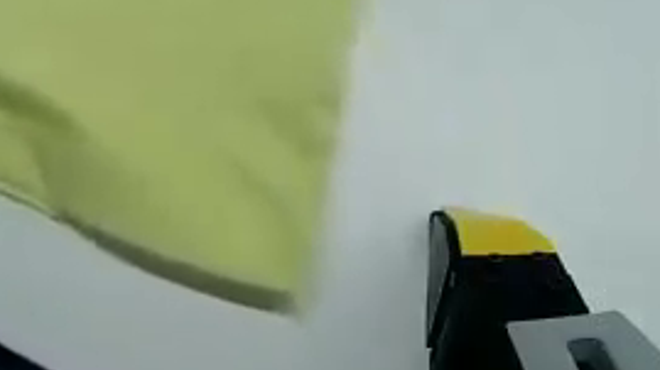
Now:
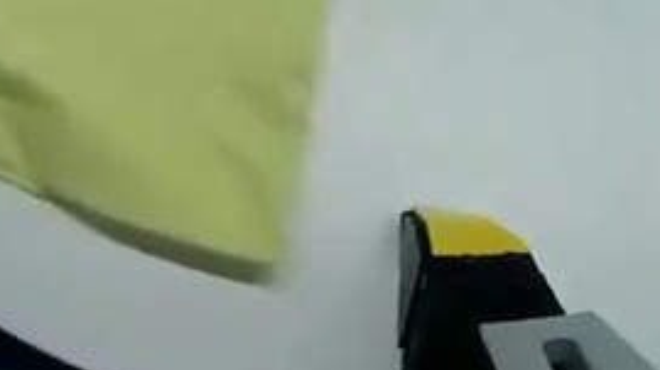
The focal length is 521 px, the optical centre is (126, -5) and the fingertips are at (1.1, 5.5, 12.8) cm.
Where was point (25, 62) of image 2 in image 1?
[36, 74]
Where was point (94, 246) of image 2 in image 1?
[114, 272]
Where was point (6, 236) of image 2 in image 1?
[22, 259]
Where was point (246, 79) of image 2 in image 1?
[267, 99]
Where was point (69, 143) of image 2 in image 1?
[88, 165]
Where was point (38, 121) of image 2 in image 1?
[56, 142]
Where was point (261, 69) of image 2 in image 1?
[282, 89]
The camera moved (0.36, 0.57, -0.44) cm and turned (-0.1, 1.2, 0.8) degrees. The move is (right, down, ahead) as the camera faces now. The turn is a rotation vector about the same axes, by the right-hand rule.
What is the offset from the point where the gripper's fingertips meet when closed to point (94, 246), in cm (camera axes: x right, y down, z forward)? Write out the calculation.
Same point in image 1: (114, 272)
Lens distortion: too large to triangulate
Depth ≈ 13.5 cm
Right of the camera ≈ -0.9 cm
Down from the camera ≈ 7.1 cm
From the fingertips = (right, down, depth) - fingertips = (-0.9, 7.1, 13.5) - (1.1, 5.5, 12.8) = (-2.0, 1.6, 0.7) cm
Would the fingertips close on that exact spot? maybe
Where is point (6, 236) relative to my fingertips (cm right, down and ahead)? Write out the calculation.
Same point in image 1: (22, 259)
Lens distortion: too large to triangulate
Depth ≈ 14.4 cm
Right of the camera ≈ -3.7 cm
Down from the camera ≈ 7.4 cm
From the fingertips = (right, down, depth) - fingertips = (-3.7, 7.4, 14.4) - (1.1, 5.5, 12.8) = (-4.8, 1.9, 1.6) cm
Would the fingertips close on that exact spot? no
